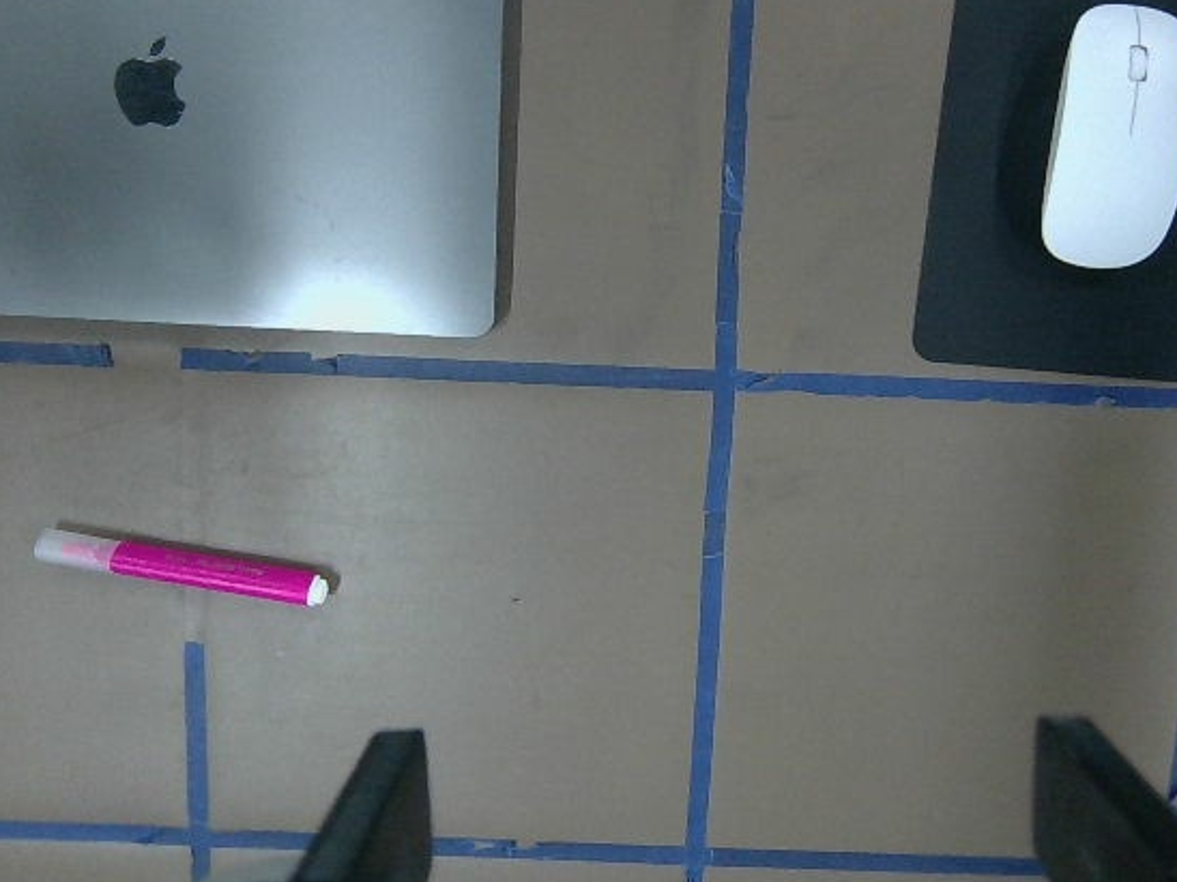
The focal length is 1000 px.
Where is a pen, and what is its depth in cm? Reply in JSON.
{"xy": [181, 565], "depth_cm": 46.7}
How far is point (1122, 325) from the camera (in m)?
0.459
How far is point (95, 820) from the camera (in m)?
0.496
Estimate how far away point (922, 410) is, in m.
0.465
